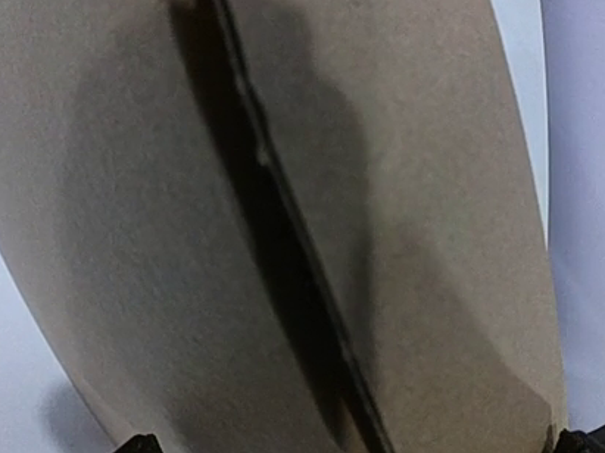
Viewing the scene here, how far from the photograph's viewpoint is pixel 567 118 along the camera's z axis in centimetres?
59.7

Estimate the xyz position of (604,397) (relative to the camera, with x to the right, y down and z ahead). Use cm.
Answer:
(37.0, 22.0, 52.6)

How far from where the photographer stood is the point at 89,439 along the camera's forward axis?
20.7cm

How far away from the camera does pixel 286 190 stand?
0.05m

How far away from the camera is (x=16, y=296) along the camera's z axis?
0.608ft

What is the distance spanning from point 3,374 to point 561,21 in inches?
29.12

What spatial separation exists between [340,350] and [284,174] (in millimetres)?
20

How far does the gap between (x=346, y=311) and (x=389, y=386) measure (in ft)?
0.04

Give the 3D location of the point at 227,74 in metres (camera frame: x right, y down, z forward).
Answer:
(-0.007, -0.014, 0.046)

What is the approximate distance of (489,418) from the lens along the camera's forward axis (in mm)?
72

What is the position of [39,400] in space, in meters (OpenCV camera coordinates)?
(-0.115, 0.076, 0.191)

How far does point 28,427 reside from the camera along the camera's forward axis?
0.19 m

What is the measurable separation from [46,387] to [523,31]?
59.7 centimetres

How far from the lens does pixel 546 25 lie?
2.046ft

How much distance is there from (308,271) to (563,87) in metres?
0.68

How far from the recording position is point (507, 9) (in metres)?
0.51

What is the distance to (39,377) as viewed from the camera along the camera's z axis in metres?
0.19
